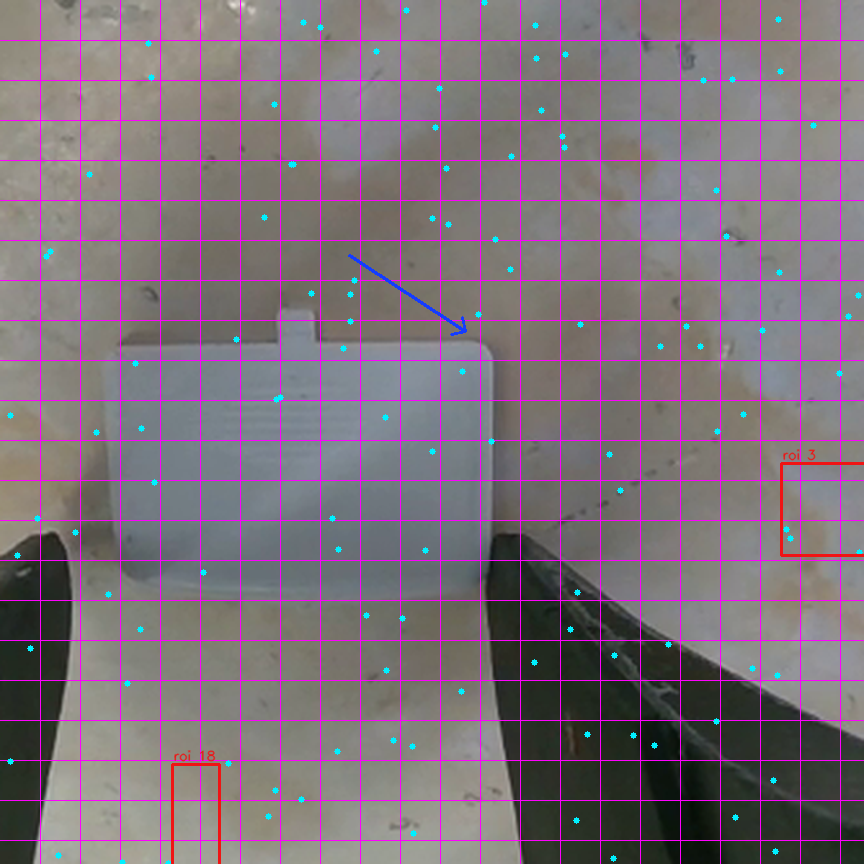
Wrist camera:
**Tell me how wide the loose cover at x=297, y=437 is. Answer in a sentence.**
Side to side, the width of the loose cover at x=297, y=437 is about 2.0 inches.

